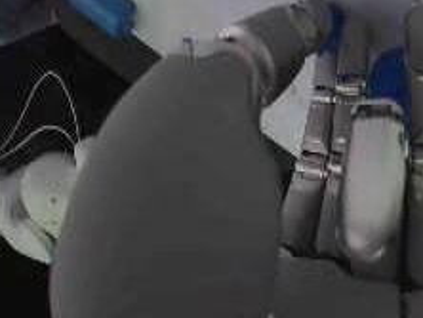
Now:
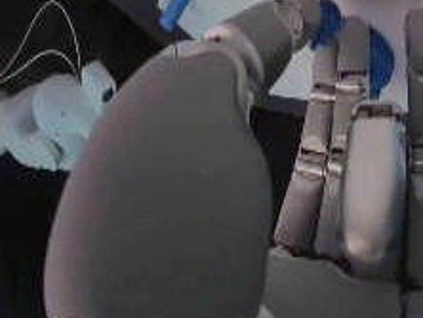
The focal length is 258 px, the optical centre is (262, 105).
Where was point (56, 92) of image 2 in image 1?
[51, 170]
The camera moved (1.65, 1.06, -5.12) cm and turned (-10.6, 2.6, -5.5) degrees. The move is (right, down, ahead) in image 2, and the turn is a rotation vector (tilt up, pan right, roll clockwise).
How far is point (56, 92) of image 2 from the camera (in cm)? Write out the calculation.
Same point in image 1: (51, 170)
Lens distortion: too large to triangulate
Depth by eye ≈ 29.3 cm
